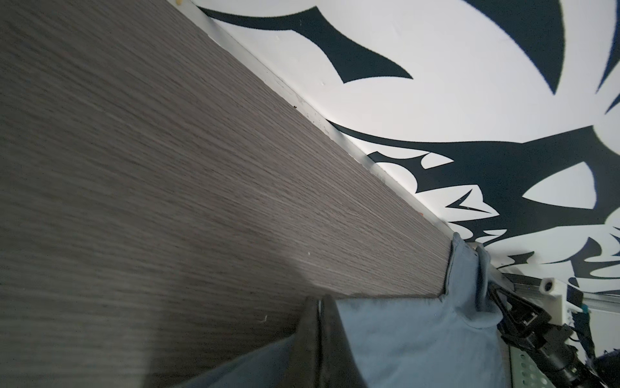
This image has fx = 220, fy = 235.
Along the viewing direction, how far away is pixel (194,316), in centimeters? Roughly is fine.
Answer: 13 cm
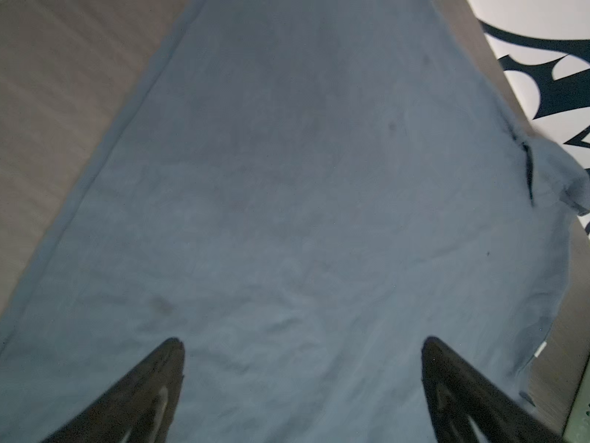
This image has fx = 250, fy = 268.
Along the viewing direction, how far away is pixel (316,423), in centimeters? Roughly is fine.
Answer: 26 cm
